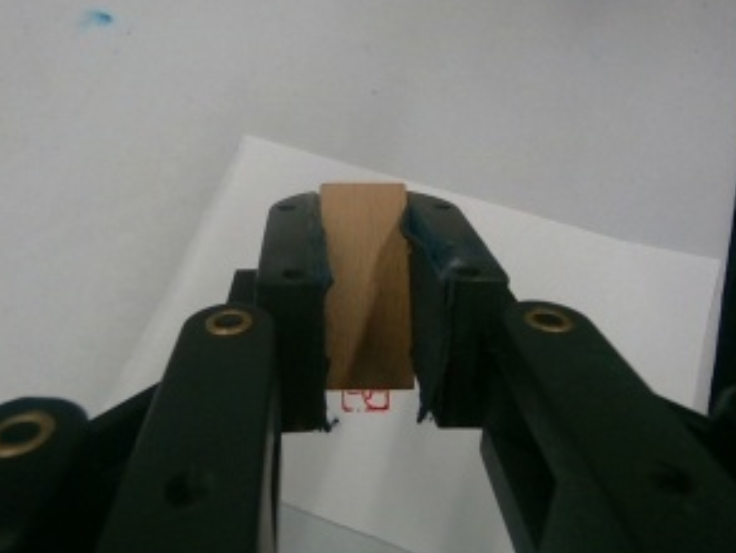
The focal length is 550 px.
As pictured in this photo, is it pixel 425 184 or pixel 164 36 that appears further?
pixel 164 36

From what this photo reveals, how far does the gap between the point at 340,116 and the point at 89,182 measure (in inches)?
3.38

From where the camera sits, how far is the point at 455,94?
0.183 meters

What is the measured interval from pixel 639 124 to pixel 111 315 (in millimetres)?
175

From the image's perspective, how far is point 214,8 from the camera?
0.197m

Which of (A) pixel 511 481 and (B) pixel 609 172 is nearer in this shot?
(A) pixel 511 481

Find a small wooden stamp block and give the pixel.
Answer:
(368, 282)

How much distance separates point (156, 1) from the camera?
198 millimetres

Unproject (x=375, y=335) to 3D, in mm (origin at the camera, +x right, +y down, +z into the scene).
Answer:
(1, 11, 102)

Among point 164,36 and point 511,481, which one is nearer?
point 511,481

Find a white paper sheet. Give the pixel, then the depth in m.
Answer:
(614,297), 0.160 m

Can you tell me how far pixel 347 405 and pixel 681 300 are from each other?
99mm

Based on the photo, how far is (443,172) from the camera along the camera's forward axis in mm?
173

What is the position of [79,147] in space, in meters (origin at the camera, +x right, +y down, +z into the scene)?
(-0.098, -0.044, 0.177)

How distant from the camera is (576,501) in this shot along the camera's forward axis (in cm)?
5.9

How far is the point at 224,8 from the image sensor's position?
19.7cm

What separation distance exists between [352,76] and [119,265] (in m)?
0.099

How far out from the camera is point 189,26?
194 millimetres

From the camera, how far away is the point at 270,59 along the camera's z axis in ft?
0.619

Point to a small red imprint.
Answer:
[365,400]
